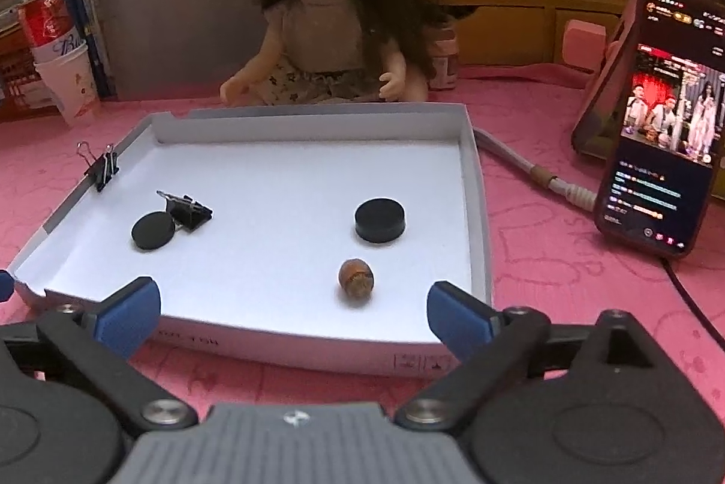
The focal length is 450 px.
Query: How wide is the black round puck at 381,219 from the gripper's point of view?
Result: 3.3 cm
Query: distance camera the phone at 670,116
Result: 20.8 cm
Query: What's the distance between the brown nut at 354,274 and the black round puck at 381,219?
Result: 5.5 cm
